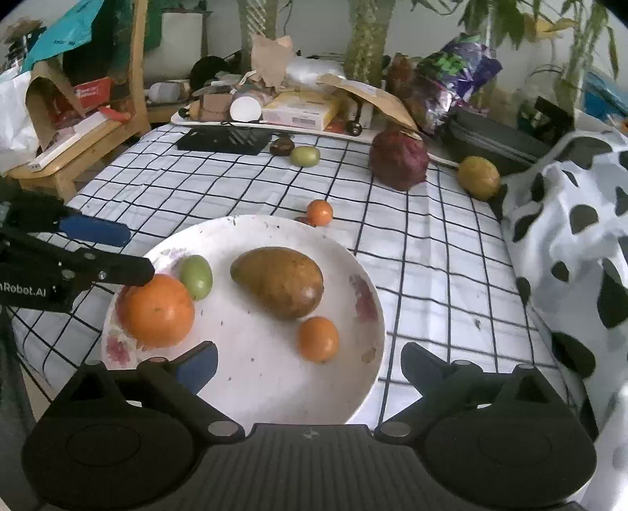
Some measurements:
Q1. After a horizontal flip of the picture, which one should I tell a viewer is the leftmost, the big orange at x=156, y=313 or the small orange fruit at x=317, y=334?
A1. the small orange fruit

Q2. To look directly at the big orange at x=156, y=313, should a person facing the camera head-on turn left or right?
A2. right

Q3. Sorting detections by x ascending, would the green fruit at x=197, y=277 come after or before an object sitting exactly at the image centre?
A3. before

Q4. Scanning the image right to left, which of the green fruit at x=197, y=277 or the small orange fruit at x=317, y=334 would the arm reach last?
A4. the green fruit

